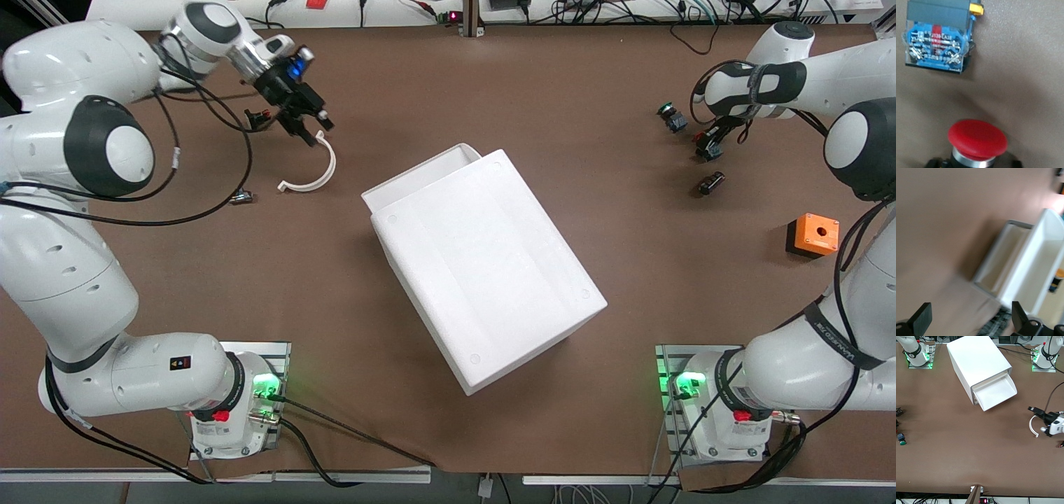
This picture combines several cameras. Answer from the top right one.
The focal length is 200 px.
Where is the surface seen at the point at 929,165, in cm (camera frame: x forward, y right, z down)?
(14.4, -3.7, 5.9)

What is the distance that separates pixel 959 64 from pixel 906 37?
3.2 cm

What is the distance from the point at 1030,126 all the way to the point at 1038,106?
0.02m

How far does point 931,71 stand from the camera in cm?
14.3

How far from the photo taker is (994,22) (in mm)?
134

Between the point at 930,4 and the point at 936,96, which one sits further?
the point at 936,96

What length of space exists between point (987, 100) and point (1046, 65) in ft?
0.15

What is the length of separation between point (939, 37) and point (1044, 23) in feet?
0.23

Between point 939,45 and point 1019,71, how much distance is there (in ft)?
0.19

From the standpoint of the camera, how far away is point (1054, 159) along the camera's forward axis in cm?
14.6

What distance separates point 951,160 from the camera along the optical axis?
12.7cm

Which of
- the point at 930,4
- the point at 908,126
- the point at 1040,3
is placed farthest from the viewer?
the point at 908,126

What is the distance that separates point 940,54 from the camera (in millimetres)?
112

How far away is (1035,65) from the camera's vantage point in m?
0.14

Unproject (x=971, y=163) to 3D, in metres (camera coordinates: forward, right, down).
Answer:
(0.119, -0.005, 0.048)

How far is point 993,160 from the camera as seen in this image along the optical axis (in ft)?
0.41

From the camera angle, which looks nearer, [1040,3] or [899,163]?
[1040,3]

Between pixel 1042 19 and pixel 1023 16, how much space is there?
0.041 feet

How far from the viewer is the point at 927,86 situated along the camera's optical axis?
0.476ft

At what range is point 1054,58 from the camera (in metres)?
0.14

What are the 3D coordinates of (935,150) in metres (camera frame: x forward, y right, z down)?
(0.153, -0.034, 0.051)

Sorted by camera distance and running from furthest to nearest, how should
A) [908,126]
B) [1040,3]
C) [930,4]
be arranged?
[908,126] → [1040,3] → [930,4]

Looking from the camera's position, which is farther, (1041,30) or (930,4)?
(1041,30)
